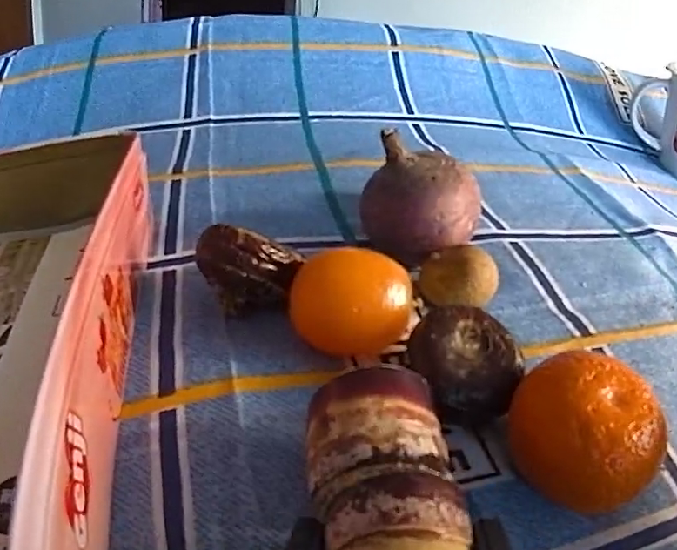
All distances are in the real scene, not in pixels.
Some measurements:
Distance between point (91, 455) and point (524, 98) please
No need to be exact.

approximately 413 mm

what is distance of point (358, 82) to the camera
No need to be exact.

approximately 384 mm

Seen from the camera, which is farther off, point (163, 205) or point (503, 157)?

point (503, 157)

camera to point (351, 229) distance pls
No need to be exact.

approximately 244 mm

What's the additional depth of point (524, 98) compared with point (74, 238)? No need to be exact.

approximately 191 mm

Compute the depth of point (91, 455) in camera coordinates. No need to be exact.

approximately 117 mm

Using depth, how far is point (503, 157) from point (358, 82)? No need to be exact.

approximately 124 mm

